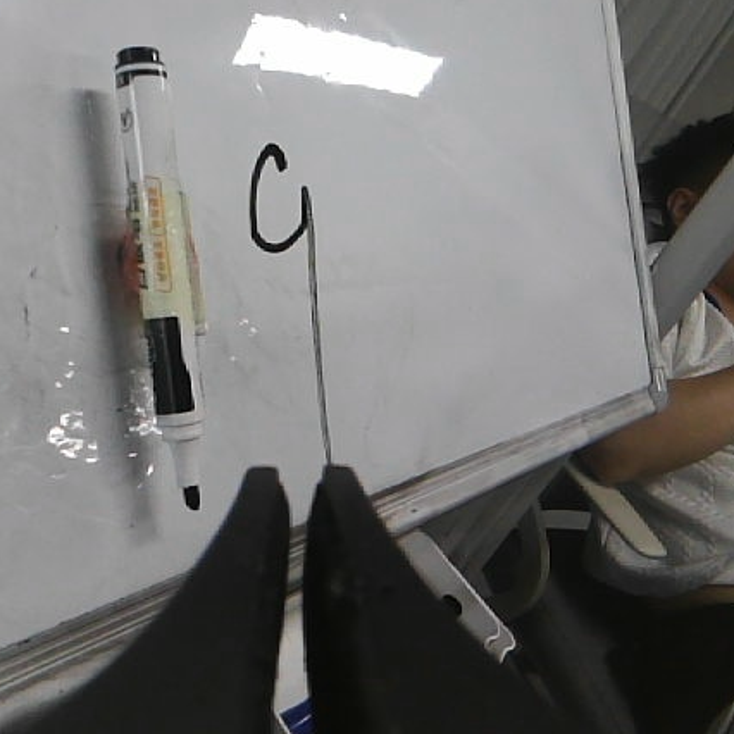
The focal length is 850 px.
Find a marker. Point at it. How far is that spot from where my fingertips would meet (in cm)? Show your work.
Where the fingertips would meet: at (301, 527), depth ≈ 11.6 cm
Marker: at (171, 298), depth ≈ 24.9 cm
Ahead = object depth - fingertip depth = 24.9 - 11.6 = 13.3 cm
Right of the fingertips ≈ -3.9 cm
Down from the fingertips ≈ -2.9 cm
Distance = sqrt(ahead^2 + right^2 + down^2) = sqrt(13.3^2 + (-3.9)^2 + (-2.9)^2) = 14.2 cm
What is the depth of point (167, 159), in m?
0.252
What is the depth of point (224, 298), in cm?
30.1
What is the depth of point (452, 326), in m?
0.418
